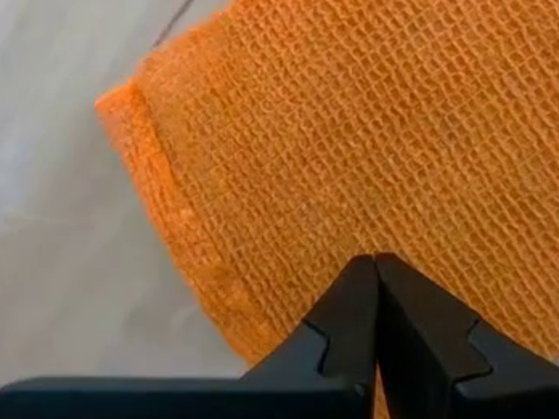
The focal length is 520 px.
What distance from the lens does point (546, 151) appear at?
0.10 m

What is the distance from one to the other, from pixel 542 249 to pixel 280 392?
3.28 inches

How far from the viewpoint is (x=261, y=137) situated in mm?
108

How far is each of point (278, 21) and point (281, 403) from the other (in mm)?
87

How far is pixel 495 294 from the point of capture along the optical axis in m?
0.10

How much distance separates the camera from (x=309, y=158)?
0.11 metres

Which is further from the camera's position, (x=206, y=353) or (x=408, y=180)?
(x=206, y=353)

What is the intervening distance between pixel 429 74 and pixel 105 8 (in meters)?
0.07

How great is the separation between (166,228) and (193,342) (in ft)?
0.09

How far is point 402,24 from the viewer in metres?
0.10

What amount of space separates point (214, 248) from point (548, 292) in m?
0.07

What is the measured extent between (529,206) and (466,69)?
3.0 cm

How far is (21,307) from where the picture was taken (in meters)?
0.13

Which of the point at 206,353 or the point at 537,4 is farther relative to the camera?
the point at 206,353

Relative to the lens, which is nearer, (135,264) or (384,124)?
(384,124)

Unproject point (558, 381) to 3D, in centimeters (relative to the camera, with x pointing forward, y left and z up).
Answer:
(5.5, -3.1, -1.9)

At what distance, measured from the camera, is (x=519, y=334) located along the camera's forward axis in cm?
10.4

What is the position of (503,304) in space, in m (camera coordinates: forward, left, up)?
(0.103, -0.046, -0.019)

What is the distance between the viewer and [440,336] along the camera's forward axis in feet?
0.22

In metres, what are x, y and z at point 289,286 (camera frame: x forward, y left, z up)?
(0.111, -0.003, -0.016)

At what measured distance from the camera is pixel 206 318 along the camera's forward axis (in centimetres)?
12.3
